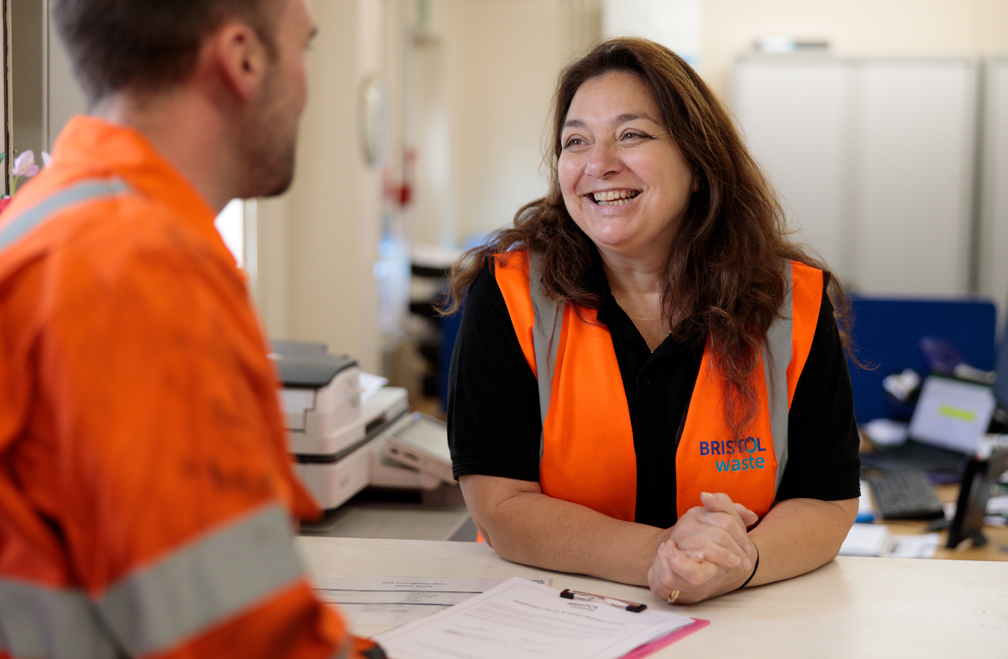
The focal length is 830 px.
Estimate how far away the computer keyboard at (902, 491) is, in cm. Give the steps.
Endpoints: (874, 497), (937, 497)
Physical size ≈ 15.2 cm
Size in pixels = 937 - 874 = 63 px
Distance = focal length · physical size / size in pixels = 830 · 15.2 / 63 = 200.3 cm
